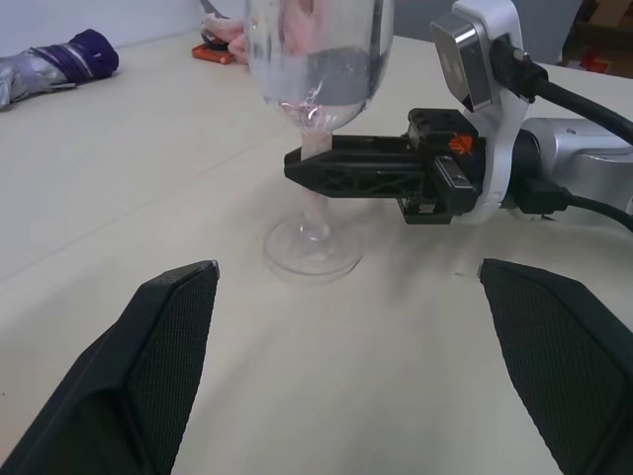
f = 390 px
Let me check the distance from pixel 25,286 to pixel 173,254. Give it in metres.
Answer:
About 0.089 m
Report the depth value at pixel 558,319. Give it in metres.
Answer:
About 0.073 m
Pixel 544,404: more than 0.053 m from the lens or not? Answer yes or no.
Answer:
Yes
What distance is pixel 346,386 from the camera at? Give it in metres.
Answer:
About 0.198 m
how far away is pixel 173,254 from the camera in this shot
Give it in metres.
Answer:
About 0.265 m
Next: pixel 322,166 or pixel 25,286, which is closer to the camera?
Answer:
Pixel 322,166
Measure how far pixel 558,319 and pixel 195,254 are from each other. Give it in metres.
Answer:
About 0.232 m
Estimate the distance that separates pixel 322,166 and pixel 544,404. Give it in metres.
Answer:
About 0.151 m
